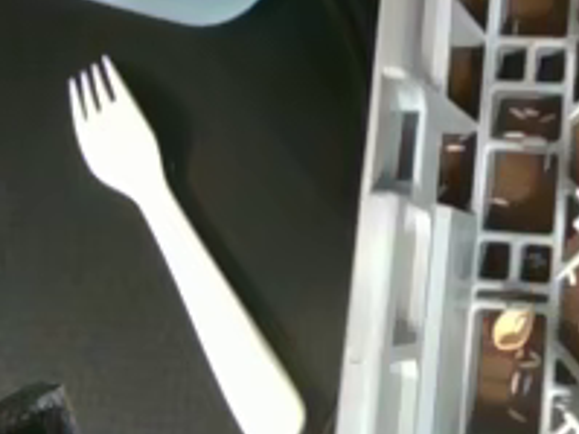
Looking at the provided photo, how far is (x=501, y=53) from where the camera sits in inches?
12.57

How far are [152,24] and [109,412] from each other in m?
0.14

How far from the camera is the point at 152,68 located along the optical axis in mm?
375

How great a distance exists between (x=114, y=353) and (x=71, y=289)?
30 millimetres

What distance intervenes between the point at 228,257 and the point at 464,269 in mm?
96

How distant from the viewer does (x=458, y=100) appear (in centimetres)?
32.6

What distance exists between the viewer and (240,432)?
0.35m

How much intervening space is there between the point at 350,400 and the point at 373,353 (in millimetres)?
12

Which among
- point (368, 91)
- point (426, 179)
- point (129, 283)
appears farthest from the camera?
point (129, 283)

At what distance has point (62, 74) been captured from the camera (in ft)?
1.28

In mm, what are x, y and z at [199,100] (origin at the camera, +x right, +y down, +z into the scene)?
(-32, -44, 367)

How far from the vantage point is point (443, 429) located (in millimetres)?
292

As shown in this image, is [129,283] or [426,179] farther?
[129,283]

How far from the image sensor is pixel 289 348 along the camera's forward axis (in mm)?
345

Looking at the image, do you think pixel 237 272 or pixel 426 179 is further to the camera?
pixel 237 272

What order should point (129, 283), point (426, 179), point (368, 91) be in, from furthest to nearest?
1. point (129, 283)
2. point (368, 91)
3. point (426, 179)

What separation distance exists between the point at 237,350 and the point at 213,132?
7.9 cm

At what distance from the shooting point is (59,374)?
37.6 centimetres

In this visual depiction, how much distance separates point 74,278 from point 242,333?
0.07 meters

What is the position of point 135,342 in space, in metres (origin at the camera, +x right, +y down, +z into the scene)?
(-0.052, 0.043, 0.366)

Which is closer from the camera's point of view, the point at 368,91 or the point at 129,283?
the point at 368,91

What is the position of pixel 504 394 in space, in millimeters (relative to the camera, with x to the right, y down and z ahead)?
(71, 59, 314)

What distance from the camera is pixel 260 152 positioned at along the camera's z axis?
35.6cm
